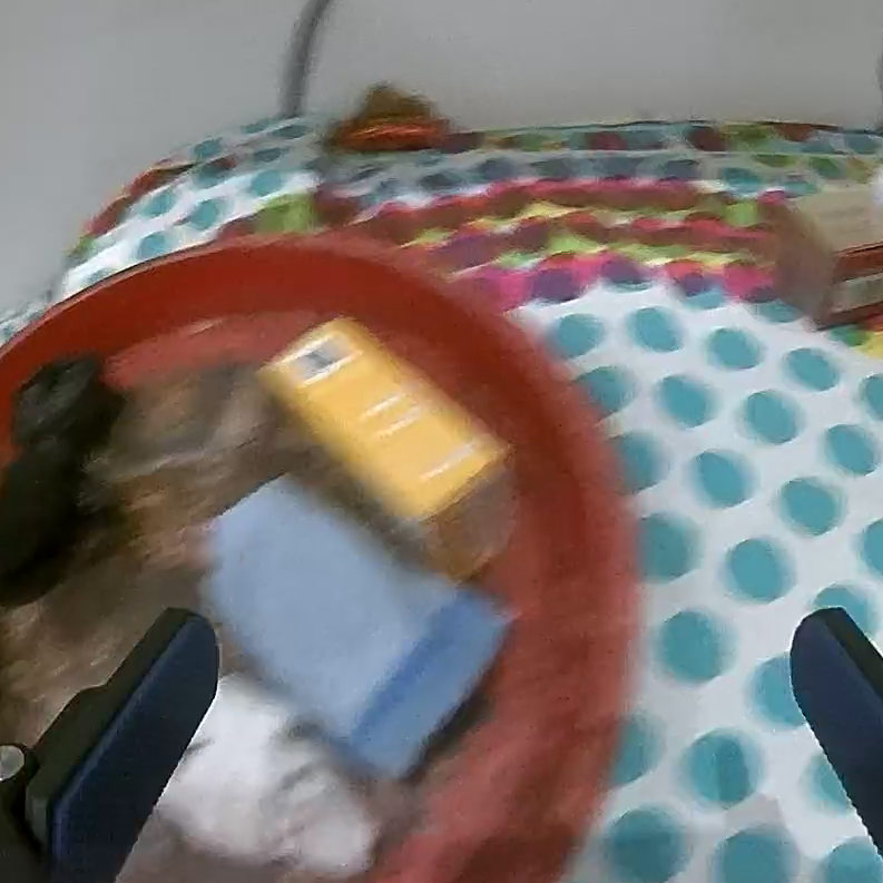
In a left-to-right mirrored copy of this picture, which half holds the black toy: right or left?
Answer:
right
Bucketing x into two bins where bin 0 is the right half, which does the part of the round red tray @ x=598, y=441 fall in, column 0 or column 1?
Answer:
column 0
Would the round red tray @ x=598, y=441 get closer to the centre if the camera's view shifted right?
Answer:
yes
